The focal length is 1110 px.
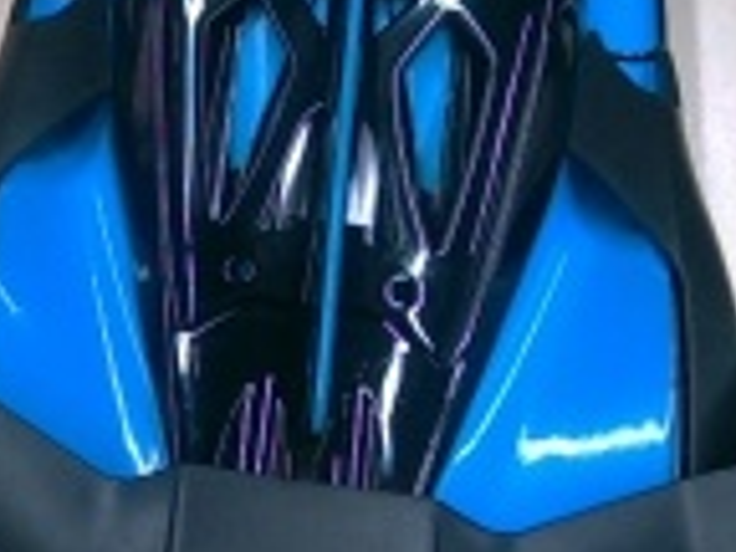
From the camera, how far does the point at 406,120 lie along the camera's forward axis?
8.2 centimetres

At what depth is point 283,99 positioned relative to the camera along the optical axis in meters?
0.081

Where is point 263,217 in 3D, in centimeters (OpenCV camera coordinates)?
(-0.8, -0.4, 7.8)

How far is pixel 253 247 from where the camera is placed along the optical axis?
7.7 cm

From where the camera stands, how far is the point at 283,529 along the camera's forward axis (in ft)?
0.210

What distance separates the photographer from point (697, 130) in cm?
13.8

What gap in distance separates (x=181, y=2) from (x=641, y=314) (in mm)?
40

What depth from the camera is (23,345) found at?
0.240ft

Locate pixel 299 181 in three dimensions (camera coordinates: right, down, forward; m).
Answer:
(-0.005, -0.007, 0.079)

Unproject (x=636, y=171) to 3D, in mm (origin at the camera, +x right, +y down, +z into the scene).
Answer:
(19, -8, 85)

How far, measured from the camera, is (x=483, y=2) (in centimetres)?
8.6

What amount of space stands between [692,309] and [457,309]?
17 mm

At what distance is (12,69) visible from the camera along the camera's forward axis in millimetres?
85

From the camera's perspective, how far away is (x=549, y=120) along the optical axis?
84mm

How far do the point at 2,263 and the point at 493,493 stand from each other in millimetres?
37

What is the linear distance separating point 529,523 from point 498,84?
3.2 centimetres

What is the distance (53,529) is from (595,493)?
34 millimetres
